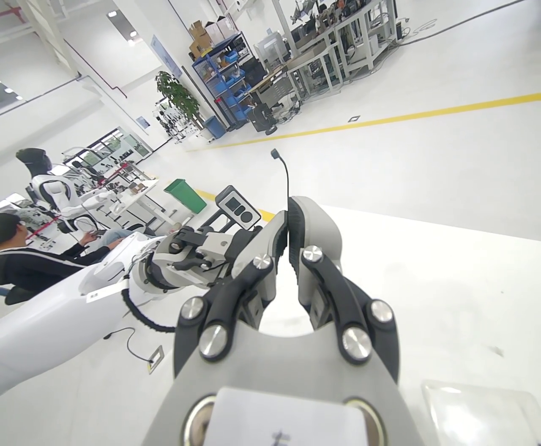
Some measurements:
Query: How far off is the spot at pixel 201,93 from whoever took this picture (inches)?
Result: 171.9 inches
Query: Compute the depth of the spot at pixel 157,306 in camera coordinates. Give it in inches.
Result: 65.2 inches
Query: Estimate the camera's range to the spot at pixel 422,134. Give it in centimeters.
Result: 159.4 centimeters
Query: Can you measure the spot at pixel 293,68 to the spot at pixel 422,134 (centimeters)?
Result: 285.4 centimeters
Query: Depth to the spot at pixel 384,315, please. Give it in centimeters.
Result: 6.6 centimeters
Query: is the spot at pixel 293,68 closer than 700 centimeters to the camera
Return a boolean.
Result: True
